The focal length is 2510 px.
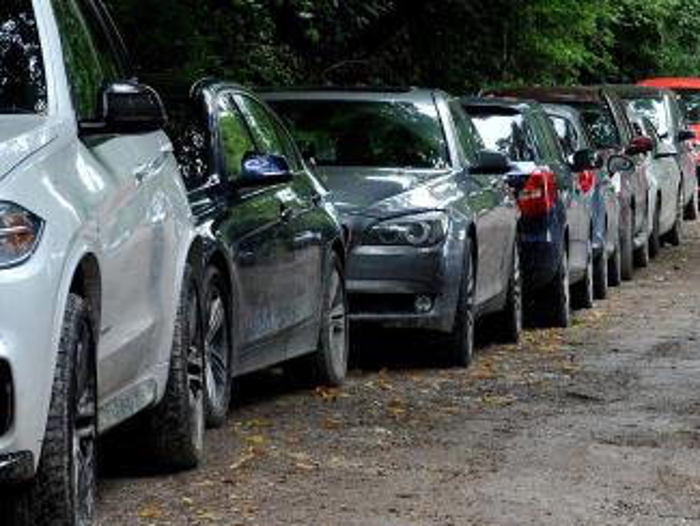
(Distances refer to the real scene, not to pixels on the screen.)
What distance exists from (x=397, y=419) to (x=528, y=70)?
63.7 feet

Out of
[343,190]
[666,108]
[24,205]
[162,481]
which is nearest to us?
[24,205]

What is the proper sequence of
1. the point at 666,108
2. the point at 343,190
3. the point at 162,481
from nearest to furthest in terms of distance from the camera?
1. the point at 162,481
2. the point at 343,190
3. the point at 666,108

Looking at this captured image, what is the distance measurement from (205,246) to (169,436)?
1015 millimetres

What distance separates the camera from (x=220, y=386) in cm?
1104

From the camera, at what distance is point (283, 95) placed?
15412 millimetres

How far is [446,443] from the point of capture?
11159 millimetres

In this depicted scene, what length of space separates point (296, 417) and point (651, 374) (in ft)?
10.0

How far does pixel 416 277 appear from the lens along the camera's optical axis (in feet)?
47.1

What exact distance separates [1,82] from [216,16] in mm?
10586

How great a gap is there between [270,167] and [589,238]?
807 centimetres

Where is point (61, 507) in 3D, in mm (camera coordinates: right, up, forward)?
(-886, -752, 7849)

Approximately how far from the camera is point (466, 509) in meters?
9.16

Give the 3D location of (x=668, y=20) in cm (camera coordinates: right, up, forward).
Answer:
(525, 399, 4114)

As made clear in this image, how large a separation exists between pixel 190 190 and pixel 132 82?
212 centimetres

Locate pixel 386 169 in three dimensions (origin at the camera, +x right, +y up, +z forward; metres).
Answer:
(0.22, 0.56, 14.99)

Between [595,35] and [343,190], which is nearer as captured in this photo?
[343,190]

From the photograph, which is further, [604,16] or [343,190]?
[604,16]

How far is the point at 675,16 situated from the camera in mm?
40046

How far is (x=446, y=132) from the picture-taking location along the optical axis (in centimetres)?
1541

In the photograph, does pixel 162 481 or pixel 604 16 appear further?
pixel 604 16

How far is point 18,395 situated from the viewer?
746 centimetres

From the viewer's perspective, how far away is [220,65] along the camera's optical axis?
2032 centimetres
